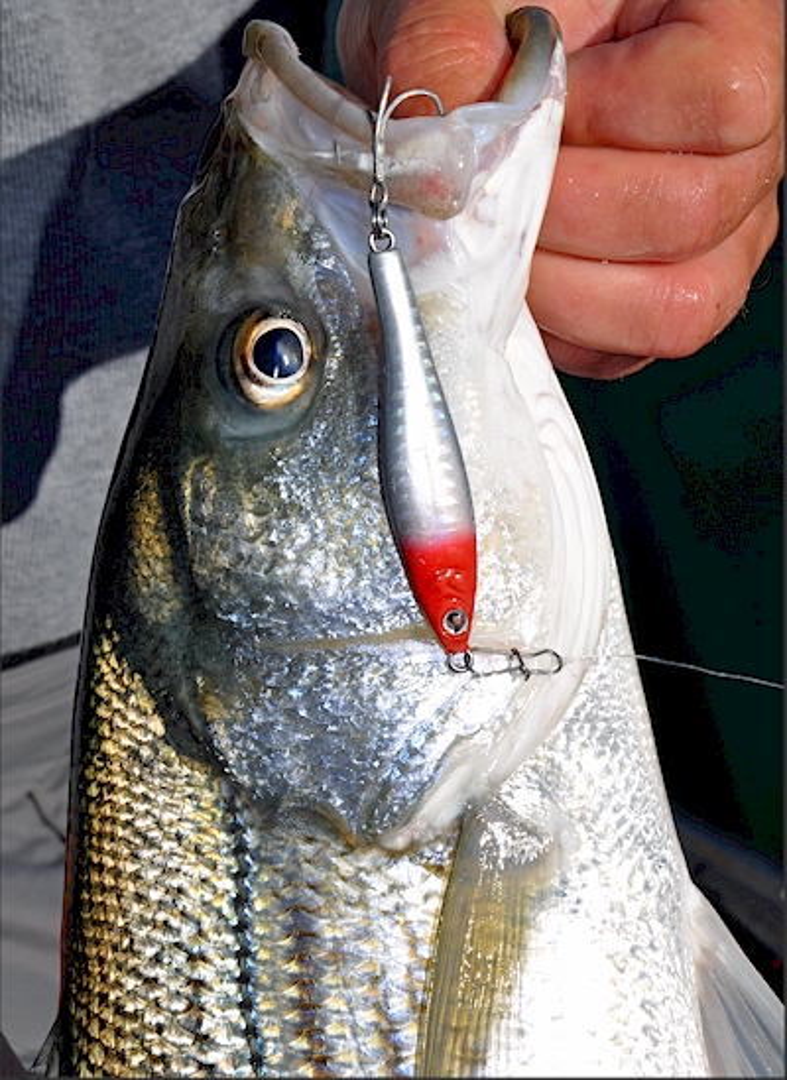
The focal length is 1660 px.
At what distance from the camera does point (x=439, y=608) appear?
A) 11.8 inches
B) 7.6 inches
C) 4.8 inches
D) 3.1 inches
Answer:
A) 11.8 inches
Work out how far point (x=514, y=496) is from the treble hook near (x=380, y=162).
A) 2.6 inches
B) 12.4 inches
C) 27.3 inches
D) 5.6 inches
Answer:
A) 2.6 inches
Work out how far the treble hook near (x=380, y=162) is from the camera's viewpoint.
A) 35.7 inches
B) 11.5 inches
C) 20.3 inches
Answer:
B) 11.5 inches
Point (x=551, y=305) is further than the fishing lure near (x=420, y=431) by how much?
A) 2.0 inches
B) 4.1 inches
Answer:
A) 2.0 inches
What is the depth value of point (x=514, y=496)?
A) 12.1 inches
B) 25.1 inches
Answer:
A) 12.1 inches
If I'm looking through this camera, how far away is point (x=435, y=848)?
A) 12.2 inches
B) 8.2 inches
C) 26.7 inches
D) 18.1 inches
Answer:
A) 12.2 inches
